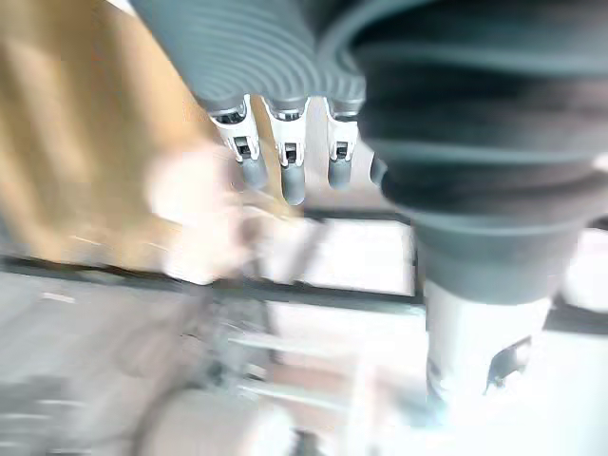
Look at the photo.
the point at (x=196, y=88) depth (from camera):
9.1 cm.
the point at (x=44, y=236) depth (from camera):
53.1 cm.
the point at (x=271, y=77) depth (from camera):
6.5 cm.
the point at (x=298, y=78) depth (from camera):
6.3 cm.
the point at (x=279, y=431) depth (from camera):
102.6 cm.
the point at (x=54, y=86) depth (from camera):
38.0 cm.
